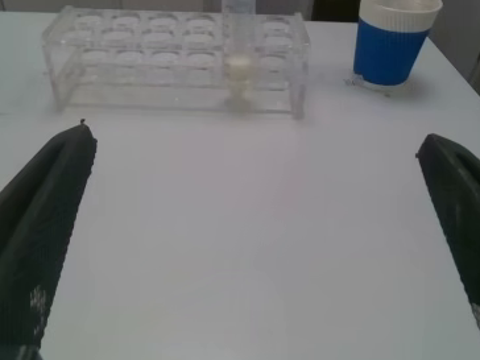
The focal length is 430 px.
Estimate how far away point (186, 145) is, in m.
0.374
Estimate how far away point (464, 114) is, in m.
0.424
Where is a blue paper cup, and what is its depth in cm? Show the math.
Pixel: (396, 25)
Edge pixels: (358, 34), (423, 40)
Size in the image = √((423 - 358)² + (40 - 34)²) = 65 px
Actual size ≈ 6.2 cm
Distance from the camera = focal length · actual size / size in the image = 430 · 6.2 / 65 = 41.0 cm
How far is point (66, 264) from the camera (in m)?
0.279
